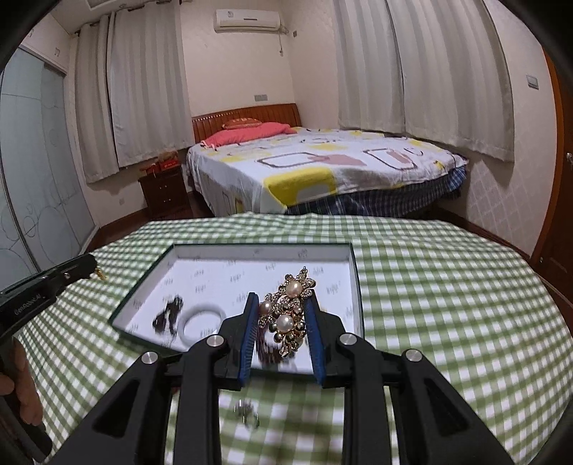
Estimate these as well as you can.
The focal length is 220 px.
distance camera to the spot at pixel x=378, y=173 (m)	0.716
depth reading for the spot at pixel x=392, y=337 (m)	0.219
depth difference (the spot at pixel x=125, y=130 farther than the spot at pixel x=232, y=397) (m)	1.477
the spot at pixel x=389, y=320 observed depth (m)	0.241
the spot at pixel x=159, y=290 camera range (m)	0.337
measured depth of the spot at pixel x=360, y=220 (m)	0.512
